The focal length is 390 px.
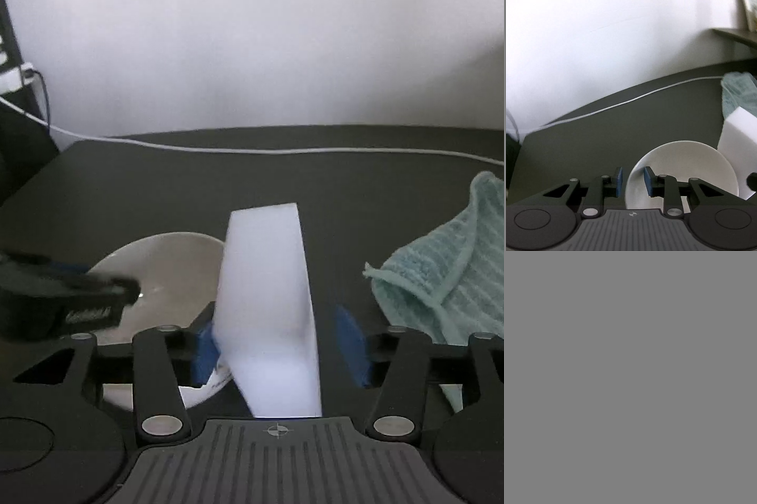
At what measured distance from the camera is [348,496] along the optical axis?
4.4 cm

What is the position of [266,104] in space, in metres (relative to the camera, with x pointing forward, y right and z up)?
(0.520, 0.018, 0.206)

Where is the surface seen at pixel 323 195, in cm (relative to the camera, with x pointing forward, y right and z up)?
(37.5, 7.0, 5.5)

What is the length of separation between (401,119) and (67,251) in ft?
1.44

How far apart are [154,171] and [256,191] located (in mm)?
157

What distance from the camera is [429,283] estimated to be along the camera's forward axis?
243mm

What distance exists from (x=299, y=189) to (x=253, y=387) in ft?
0.95

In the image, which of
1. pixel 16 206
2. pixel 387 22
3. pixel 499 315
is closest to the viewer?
pixel 499 315

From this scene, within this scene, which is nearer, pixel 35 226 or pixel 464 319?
pixel 464 319

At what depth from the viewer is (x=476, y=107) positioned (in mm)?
414

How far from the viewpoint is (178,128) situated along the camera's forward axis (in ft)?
1.95

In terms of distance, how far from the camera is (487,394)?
61mm

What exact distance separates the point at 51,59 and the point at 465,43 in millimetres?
671

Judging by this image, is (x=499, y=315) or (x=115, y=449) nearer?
(x=115, y=449)

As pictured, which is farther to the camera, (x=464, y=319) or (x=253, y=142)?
(x=253, y=142)

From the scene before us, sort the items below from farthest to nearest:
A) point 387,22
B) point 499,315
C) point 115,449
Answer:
point 387,22, point 499,315, point 115,449

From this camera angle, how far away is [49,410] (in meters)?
0.06

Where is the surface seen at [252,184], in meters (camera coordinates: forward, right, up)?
(0.413, 0.000, 0.072)

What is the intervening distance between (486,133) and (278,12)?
30.6 centimetres

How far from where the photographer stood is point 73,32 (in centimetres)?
53.2

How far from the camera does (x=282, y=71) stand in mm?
479

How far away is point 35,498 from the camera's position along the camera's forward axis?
4.0 cm

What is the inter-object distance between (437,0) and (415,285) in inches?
13.45
